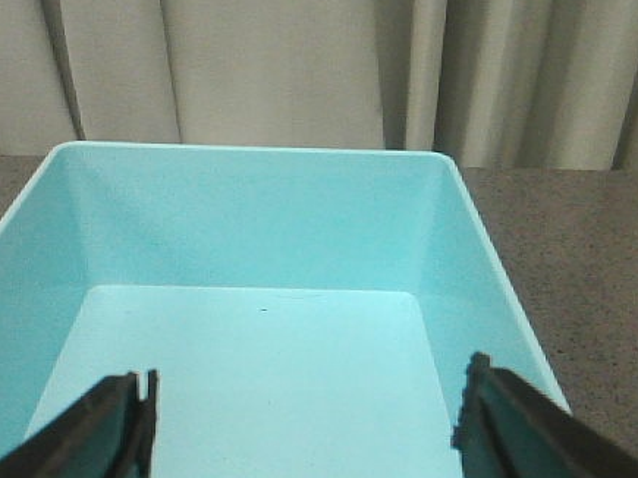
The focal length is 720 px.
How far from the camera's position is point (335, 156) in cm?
43.8

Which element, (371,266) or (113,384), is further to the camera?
(371,266)

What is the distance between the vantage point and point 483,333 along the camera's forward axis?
33.8cm

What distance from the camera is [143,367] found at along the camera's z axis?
1.341 ft

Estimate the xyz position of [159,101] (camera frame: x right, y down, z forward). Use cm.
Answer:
(-13.7, -11.8, 61.7)

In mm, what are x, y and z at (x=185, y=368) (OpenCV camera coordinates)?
(-77, 74, 410)

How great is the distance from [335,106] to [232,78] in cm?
9.2

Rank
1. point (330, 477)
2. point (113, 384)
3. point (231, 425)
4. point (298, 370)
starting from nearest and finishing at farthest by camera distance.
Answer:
point (113, 384)
point (330, 477)
point (231, 425)
point (298, 370)

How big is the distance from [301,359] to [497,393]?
32.3cm

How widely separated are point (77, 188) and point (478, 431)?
376 millimetres

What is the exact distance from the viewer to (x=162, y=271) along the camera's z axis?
0.474 m

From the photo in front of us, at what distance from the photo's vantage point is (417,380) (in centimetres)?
41.1

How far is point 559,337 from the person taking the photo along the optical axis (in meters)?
0.456

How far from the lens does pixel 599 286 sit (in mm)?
511

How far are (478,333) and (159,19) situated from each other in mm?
392

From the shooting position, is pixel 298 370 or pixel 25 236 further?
pixel 298 370

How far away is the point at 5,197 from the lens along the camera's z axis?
581 mm

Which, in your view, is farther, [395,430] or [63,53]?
[63,53]

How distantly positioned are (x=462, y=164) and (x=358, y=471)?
1.334ft

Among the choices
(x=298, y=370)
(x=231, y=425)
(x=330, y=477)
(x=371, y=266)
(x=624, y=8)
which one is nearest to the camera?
(x=330, y=477)

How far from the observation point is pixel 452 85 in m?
0.663

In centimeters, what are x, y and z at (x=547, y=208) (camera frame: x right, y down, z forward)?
(19.2, -2.5, 61.0)

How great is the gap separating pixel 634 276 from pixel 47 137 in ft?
1.646
